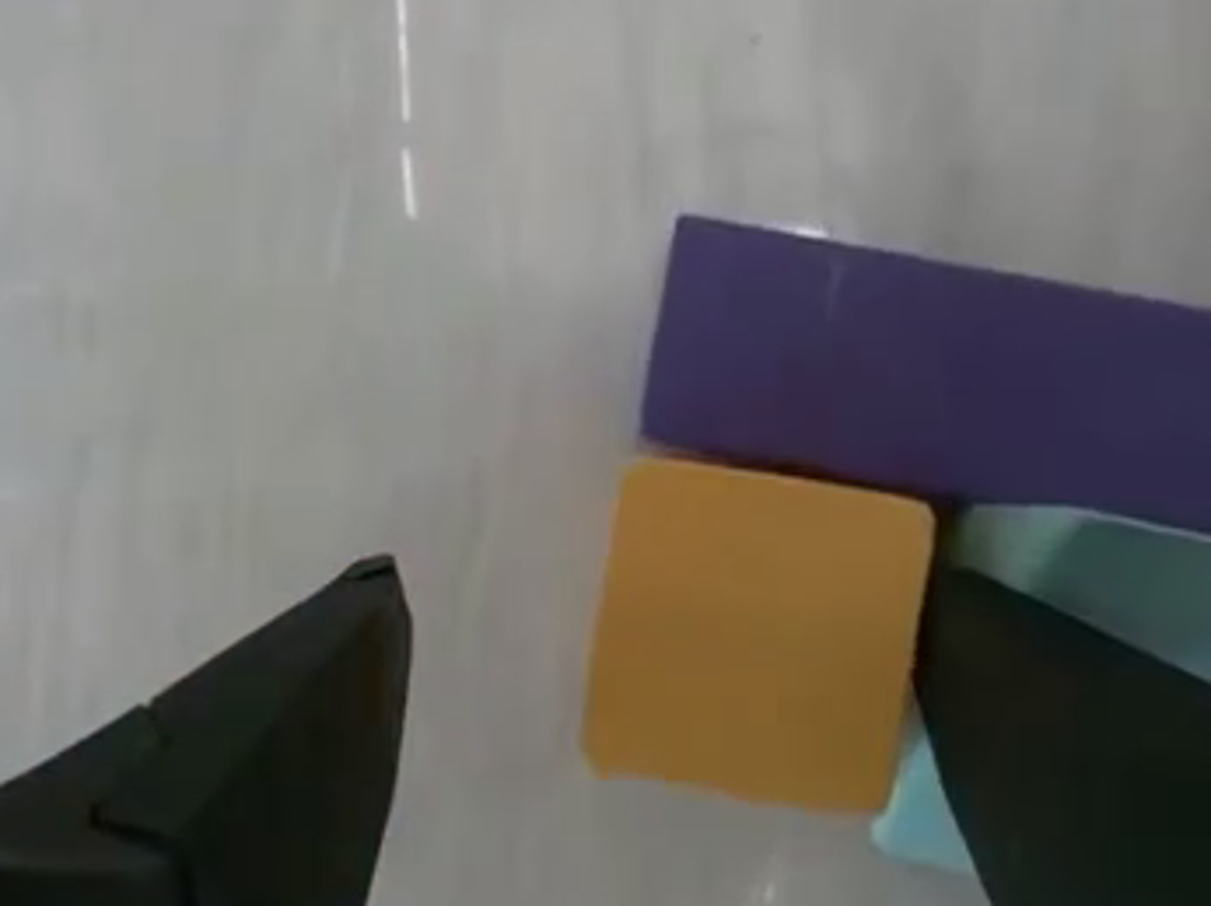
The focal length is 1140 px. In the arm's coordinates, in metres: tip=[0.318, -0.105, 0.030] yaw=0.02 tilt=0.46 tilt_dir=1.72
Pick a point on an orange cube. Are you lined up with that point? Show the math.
Orange cube: at (761, 631)
Where the gripper would land: (668, 611)
Error right in the image ≈ 0.009 m
Error up in the image ≈ -0.002 m
Image right, in the arm's axes = (cos(yaw), sin(yaw)) = (cos(0.02), sin(0.02)) = (1.000, 0.020)
Image up, in the arm's axes = (-sin(yaw), cos(yaw)) = (-0.020, 1.000)
Move = error right × image right + error up × image up = 0.009 × (1.000, 0.020) + (-0.002) × (-0.020, 1.000) = (0.009, -0.002) m
Target = tip + move = (0.318, -0.105) + (0.009, -0.002) = (0.327, -0.107) m
Length of the move = √(0.009² + (-0.002)²) = 0.009 m
Lined up (within 0.02 m)? 0.009 < 0.02, so yes
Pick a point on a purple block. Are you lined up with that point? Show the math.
Purple block: at (1027, 383)
Where the gripper would land: (668, 611)
Error right in the image ≈ 0.037 m
Error up in the image ≈ 0.022 m
Image right, in the arm's axes = (cos(yaw), sin(yaw)) = (cos(0.02), sin(0.02)) = (1.000, 0.020)
Image up, in the arm's axes = (-sin(yaw), cos(yaw)) = (-0.020, 1.000)
Move = error right × image right + error up × image up = 0.037 × (1.000, 0.020) + 0.022 × (-0.020, 1.000) = (0.037, 0.023) m
Target = tip + move = (0.318, -0.105) + (0.037, 0.023) = (0.355, -0.082) m
Length of the move = √(0.037² + 0.023²) = 0.044 m
Lined up (within 0.02 m)? 0.044 ≥ 0.02, so no
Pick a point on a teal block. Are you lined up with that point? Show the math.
Teal block: at (1167, 613)
Where the gripper would land: (668, 611)
Error right in the image ≈ 0.048 m
Error up in the image ≈ -0.001 m
Image right, in the arm's axes = (cos(yaw), sin(yaw)) = (cos(0.02), sin(0.02)) = (1.000, 0.020)
Image up, in the arm's axes = (-sin(yaw), cos(yaw)) = (-0.020, 1.000)
Move = error right × image right + error up × image up = 0.048 × (1.000, 0.020) + (-0.001) × (-0.020, 1.000) = (0.048, 0.000) m
Target = tip + move = (0.318, -0.105) + (0.048, 0.000) = (0.366, -0.105) m
Length of the move = √(0.048² + 0.000²) = 0.048 m
Lined up (within 0.02 m)? 0.048 ≥ 0.02, so no
